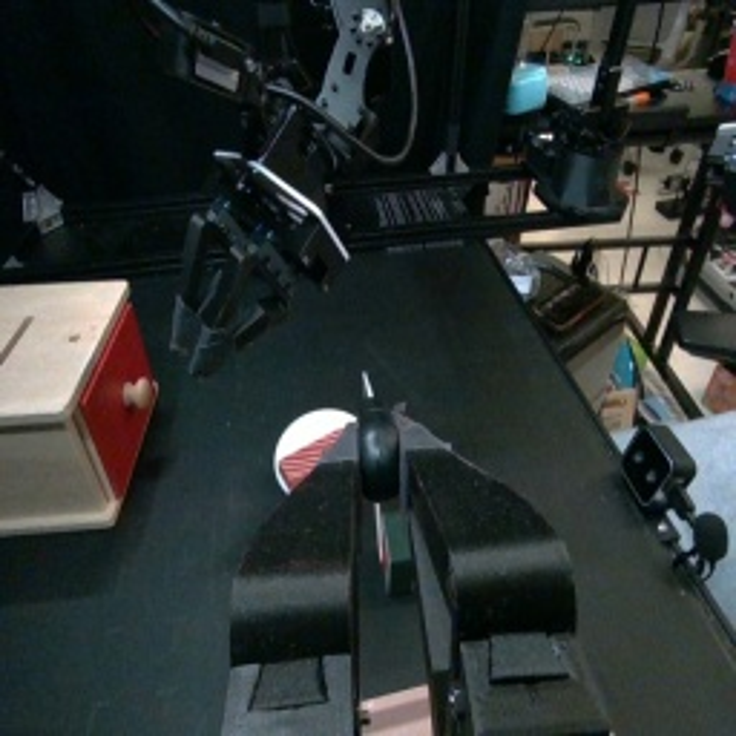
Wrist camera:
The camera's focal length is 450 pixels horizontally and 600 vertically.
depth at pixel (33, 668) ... 36.0 centimeters
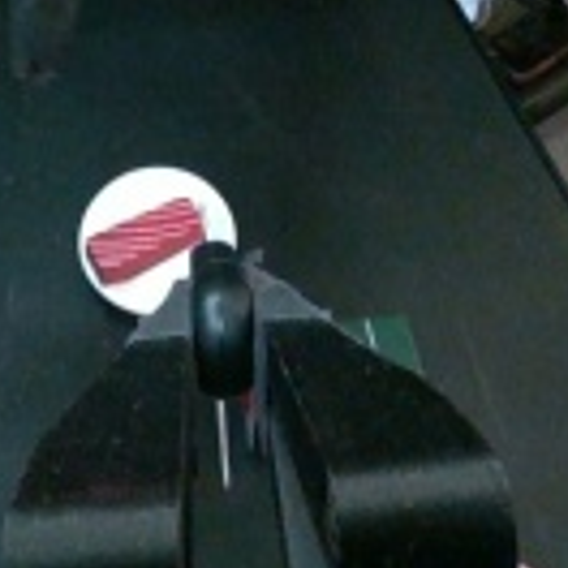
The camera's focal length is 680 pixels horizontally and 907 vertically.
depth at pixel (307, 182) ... 54.7 centimeters
